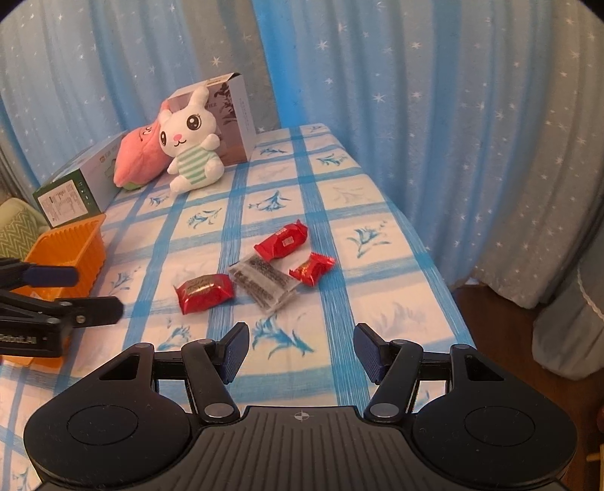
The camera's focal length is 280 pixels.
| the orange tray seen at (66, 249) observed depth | 39.8cm. |
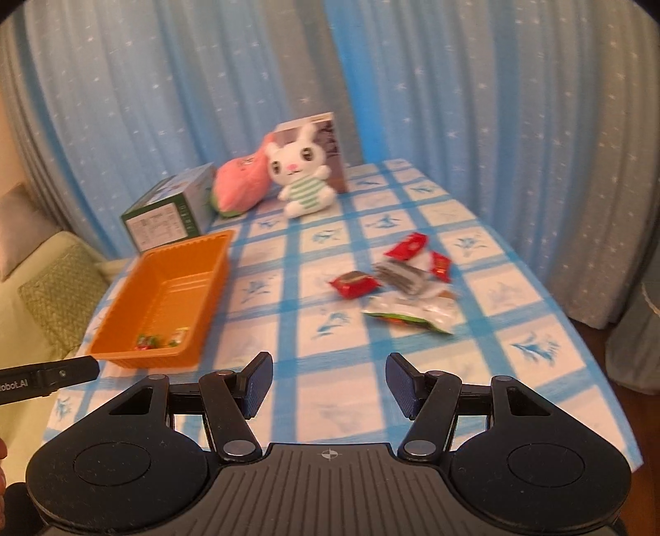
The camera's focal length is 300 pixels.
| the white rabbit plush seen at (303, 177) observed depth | 60.7cm. |
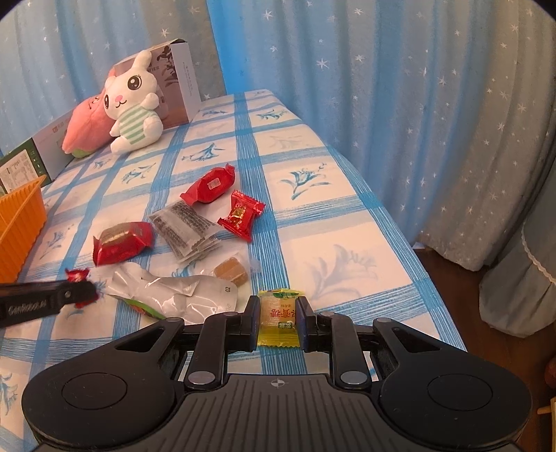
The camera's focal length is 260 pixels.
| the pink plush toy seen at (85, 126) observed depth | 41.9cm. |
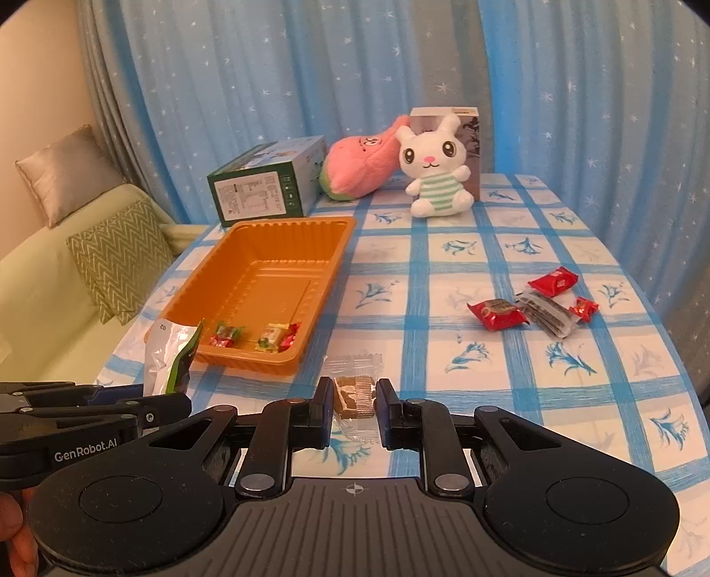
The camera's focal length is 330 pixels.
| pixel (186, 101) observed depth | 97.6cm. |
